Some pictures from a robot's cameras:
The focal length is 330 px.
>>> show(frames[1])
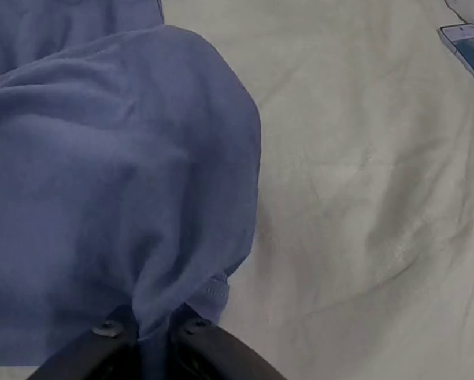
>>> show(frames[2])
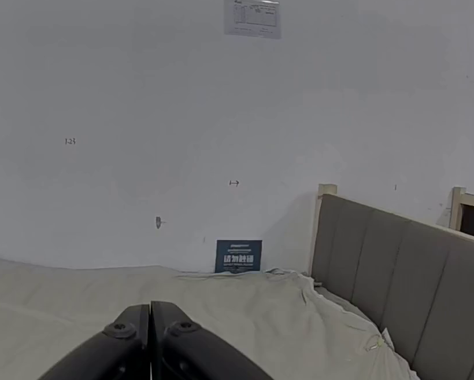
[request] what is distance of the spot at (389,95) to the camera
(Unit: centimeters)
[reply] 132.5 centimetres
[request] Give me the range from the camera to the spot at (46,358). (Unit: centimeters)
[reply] 54.1 centimetres
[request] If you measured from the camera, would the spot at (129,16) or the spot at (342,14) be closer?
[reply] the spot at (129,16)
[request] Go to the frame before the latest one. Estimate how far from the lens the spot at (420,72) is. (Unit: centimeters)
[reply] 20.0 centimetres
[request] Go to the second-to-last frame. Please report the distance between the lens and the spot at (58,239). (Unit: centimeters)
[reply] 12.3 centimetres
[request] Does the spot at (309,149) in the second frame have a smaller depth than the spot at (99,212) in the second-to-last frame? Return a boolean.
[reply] false
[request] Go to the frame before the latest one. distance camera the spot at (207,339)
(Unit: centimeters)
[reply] 8.2 centimetres
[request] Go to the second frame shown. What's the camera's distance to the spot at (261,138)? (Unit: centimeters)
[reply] 122.3 centimetres
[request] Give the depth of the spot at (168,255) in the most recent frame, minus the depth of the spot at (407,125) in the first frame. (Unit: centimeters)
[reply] 102.0 centimetres
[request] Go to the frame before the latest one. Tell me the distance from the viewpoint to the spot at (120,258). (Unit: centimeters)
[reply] 12.1 centimetres
